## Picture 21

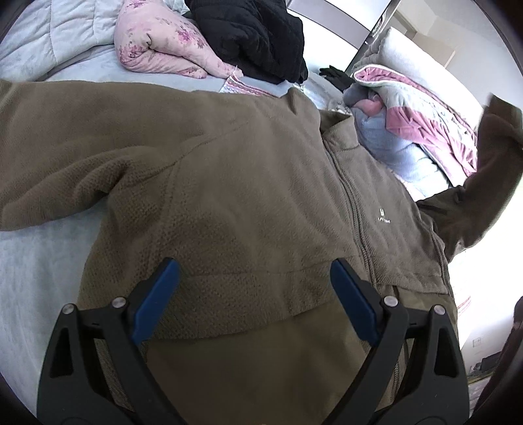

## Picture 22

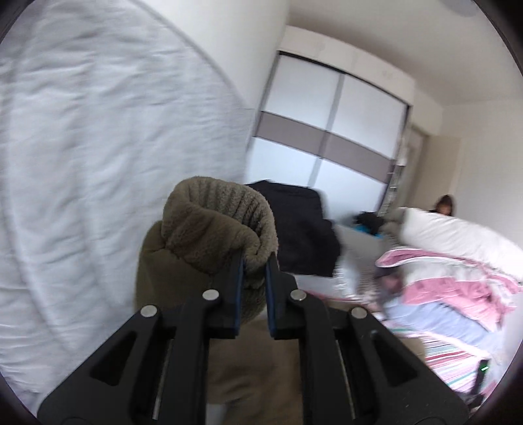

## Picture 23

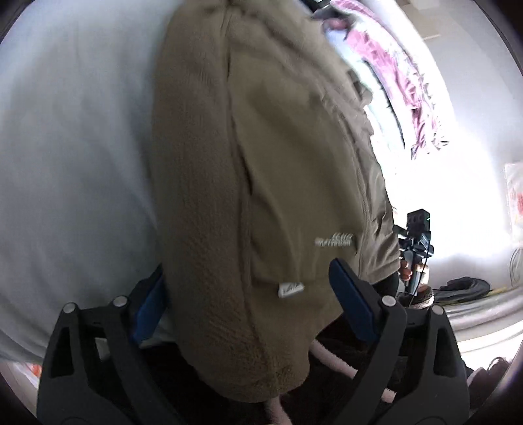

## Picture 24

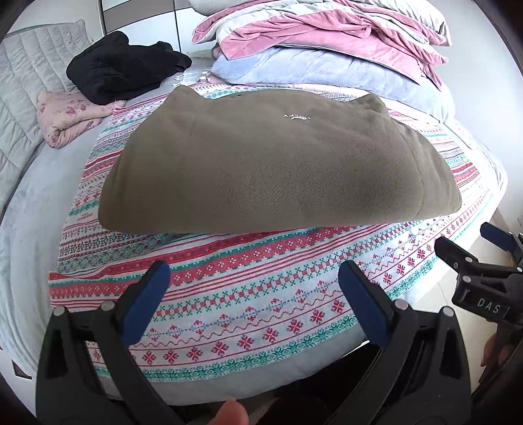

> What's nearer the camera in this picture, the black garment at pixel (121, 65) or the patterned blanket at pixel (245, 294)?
patterned blanket
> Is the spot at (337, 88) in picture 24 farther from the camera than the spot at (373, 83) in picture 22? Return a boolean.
false
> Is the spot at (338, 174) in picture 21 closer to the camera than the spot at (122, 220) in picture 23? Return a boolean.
false
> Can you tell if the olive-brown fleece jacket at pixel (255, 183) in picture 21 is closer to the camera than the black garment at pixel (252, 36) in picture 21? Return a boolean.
true
